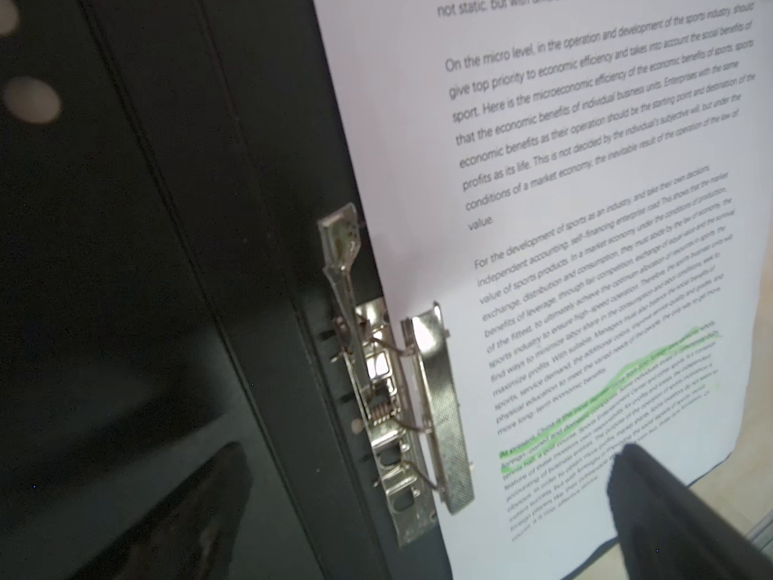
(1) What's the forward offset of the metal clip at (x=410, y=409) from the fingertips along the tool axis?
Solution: 1.1 inches.
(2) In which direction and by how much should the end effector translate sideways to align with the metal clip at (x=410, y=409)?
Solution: Left by 0.2 inches.
